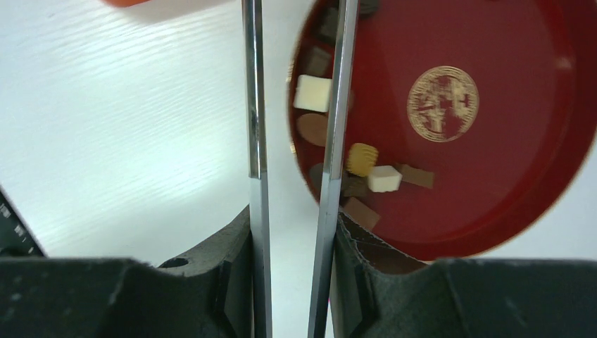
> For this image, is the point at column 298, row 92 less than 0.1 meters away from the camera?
no
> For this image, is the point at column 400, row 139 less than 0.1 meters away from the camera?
no
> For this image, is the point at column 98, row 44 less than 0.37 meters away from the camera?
yes
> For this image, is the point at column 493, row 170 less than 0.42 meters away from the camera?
yes
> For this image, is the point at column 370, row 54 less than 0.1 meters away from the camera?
no
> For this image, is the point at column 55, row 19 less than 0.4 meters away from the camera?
yes
